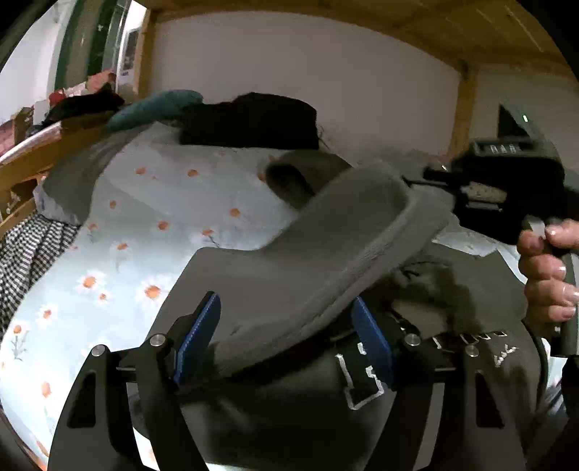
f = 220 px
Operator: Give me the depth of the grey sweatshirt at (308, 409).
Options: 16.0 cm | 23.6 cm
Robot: 16.0 cm
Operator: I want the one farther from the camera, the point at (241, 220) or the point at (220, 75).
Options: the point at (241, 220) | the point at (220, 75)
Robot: the point at (220, 75)
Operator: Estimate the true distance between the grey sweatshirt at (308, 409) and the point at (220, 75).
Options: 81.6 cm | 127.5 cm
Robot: 127.5 cm
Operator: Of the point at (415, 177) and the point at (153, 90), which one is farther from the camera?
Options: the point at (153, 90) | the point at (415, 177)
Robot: the point at (153, 90)
